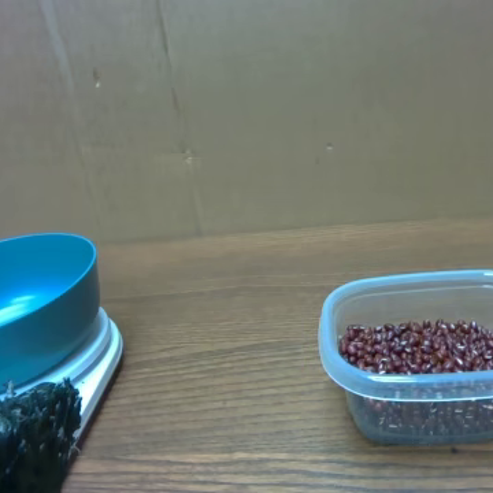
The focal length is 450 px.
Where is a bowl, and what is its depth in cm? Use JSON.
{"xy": [436, 408], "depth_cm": 26.4}
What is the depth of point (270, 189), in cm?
61.9
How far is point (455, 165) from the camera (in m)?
0.596
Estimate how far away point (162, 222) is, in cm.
64.7
